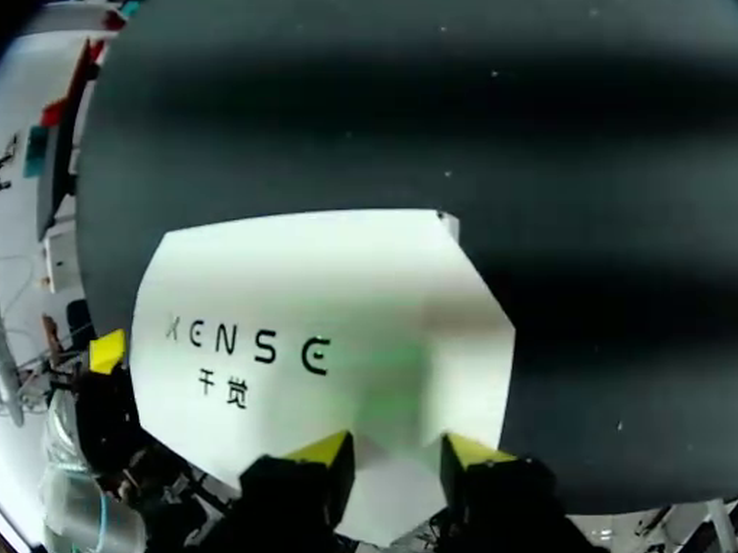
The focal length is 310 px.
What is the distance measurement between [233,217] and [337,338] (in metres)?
0.133

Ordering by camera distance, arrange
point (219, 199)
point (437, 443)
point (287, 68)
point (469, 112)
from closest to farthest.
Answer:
point (437, 443) < point (469, 112) < point (287, 68) < point (219, 199)

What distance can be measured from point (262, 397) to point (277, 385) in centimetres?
1.4

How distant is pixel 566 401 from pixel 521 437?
3.8 cm

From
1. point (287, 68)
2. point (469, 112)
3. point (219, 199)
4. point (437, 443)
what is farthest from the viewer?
point (219, 199)

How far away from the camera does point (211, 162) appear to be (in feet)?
0.677

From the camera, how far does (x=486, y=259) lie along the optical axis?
0.145 m

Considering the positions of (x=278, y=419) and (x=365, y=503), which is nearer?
(x=365, y=503)

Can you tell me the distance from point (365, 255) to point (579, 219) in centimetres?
10.7

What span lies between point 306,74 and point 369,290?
0.490ft

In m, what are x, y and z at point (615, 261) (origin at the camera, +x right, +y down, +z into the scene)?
(0.124, -0.012, 0.117)

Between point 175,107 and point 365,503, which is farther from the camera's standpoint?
point 175,107

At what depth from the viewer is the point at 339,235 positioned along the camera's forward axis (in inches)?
5.38

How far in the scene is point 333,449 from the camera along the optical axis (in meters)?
0.088

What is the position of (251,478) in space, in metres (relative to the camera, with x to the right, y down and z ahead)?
(-0.035, 0.055, 0.067)

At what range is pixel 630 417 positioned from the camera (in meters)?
0.120

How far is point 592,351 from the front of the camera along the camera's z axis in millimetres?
128

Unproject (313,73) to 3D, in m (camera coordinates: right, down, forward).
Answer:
(-0.038, -0.132, 0.162)

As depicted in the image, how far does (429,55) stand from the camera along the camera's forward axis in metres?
0.134

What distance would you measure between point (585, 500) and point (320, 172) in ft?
0.976

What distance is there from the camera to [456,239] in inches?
5.80

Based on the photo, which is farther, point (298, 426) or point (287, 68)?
point (287, 68)

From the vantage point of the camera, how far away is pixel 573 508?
0.462 feet
